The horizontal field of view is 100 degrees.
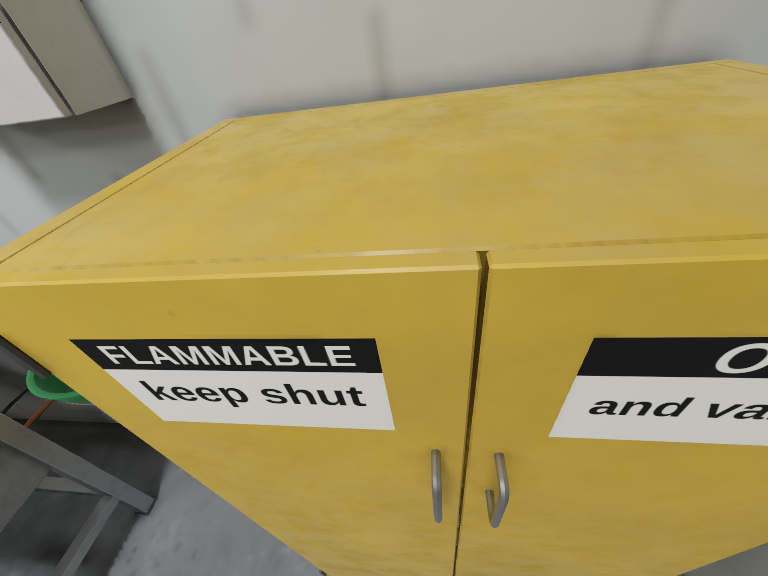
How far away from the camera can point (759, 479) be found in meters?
0.311

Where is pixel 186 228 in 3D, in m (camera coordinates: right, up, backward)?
(-0.161, 0.048, -0.261)

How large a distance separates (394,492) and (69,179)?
942mm

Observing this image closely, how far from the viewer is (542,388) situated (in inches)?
9.75

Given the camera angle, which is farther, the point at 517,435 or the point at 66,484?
the point at 66,484

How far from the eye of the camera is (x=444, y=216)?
0.224 metres

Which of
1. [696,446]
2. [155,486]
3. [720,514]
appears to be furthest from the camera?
[155,486]

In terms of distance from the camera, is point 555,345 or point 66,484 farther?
point 66,484

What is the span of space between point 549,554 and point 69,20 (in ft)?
3.908

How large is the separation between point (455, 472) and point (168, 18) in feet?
2.586

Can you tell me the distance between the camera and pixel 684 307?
18.3 cm

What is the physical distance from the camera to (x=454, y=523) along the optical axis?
51.3cm

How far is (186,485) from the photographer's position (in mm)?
1366

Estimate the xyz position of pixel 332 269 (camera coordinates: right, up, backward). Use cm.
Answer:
(-3.1, 1.1, -19.3)

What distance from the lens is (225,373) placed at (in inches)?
10.97

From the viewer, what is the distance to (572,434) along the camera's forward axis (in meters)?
0.289

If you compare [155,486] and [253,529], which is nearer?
[253,529]

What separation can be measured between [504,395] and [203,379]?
0.261m

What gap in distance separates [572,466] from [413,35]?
61.8 cm

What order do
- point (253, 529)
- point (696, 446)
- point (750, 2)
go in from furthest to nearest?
1. point (253, 529)
2. point (750, 2)
3. point (696, 446)

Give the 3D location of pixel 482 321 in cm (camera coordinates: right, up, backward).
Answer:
(6.5, -2.2, -21.2)

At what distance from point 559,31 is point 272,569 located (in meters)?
1.639

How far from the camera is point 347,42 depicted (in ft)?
1.680
